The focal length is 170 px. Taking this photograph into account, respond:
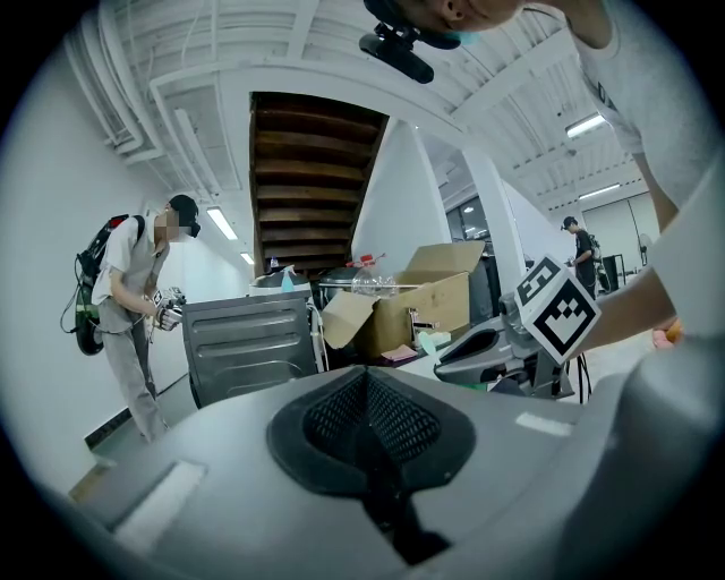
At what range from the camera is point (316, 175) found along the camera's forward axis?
1.48 meters

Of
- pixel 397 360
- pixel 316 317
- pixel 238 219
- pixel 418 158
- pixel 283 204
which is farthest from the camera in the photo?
pixel 238 219

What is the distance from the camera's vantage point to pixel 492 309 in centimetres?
144.0

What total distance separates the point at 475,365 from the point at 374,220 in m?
1.97

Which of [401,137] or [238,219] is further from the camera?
[238,219]

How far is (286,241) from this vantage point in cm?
195.0

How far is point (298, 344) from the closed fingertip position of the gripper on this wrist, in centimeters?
59.5

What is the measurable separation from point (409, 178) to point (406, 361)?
57.45 inches

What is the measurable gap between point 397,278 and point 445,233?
0.49m

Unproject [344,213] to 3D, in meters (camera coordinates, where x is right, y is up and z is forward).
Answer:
(-0.242, 0.900, 1.989)

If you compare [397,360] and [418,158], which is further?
[418,158]

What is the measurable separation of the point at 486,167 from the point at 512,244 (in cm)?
87.4

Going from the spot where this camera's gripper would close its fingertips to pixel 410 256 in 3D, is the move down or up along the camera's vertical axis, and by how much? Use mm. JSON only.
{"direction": "up", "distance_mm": 323}

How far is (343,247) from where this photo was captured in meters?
2.38

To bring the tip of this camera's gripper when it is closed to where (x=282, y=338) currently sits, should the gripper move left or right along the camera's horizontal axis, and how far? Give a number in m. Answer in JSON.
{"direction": "left", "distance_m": 0.317}

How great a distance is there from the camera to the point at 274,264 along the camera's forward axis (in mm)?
1496

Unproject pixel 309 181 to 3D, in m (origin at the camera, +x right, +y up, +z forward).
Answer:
(-0.572, 1.098, 1.574)

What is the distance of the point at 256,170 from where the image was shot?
3.981 ft

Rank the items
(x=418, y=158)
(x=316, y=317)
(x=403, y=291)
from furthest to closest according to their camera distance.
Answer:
(x=418, y=158)
(x=403, y=291)
(x=316, y=317)

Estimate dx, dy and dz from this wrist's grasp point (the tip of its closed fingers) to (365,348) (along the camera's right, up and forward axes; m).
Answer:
(-0.005, -0.272, 0.762)

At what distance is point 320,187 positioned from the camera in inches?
65.25

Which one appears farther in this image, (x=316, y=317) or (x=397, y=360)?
(x=316, y=317)

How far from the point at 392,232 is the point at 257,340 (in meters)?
1.49

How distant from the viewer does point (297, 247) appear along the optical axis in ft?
6.87

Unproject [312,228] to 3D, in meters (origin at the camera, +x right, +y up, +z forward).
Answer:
(-0.650, 0.726, 2.000)

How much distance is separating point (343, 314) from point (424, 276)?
620mm

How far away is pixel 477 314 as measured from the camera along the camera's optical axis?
125.1 centimetres
